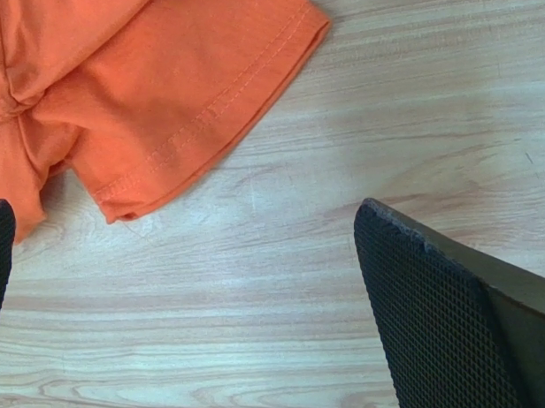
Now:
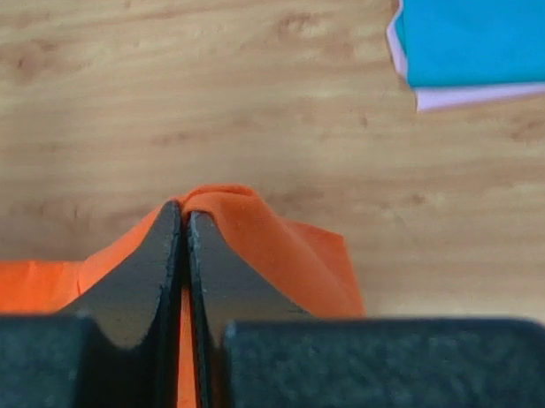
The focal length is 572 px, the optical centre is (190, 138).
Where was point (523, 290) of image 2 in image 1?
out of view
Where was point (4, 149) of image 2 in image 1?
out of view
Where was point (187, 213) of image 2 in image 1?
on the gripper
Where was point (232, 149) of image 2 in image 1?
out of view
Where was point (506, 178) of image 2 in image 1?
out of view
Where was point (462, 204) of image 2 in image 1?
out of view
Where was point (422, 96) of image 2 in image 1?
out of view
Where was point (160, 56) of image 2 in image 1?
out of view
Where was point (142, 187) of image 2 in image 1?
out of view
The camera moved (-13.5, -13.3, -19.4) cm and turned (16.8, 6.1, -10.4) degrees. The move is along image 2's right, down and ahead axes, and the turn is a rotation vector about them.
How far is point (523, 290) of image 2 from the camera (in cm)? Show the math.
In image 1: out of view, so can't triangulate
Depth by eye ≈ 44.4 cm
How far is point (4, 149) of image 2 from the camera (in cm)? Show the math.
In image 1: out of view, so can't triangulate
Depth by eye ≈ 63.5 cm
